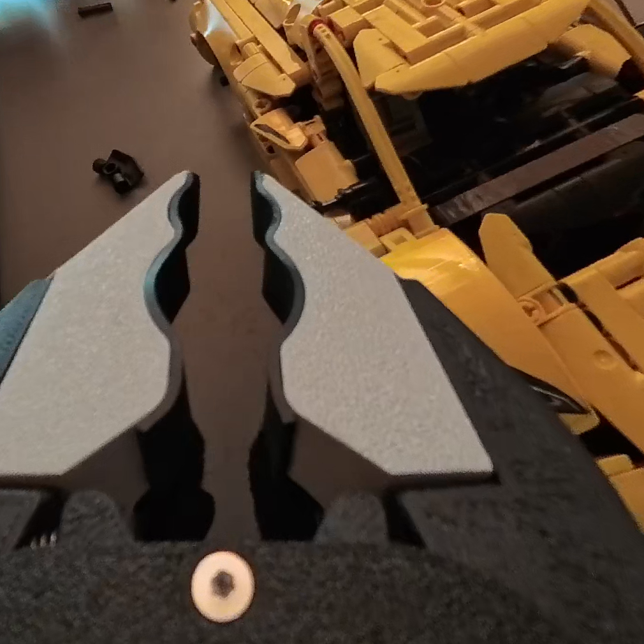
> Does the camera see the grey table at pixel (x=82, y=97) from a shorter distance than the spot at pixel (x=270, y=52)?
no
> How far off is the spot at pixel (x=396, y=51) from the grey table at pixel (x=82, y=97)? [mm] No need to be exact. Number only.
202
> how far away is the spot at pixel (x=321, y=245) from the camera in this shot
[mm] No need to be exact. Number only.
105
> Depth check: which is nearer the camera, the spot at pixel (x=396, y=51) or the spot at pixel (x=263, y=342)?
spot at pixel (x=396, y=51)
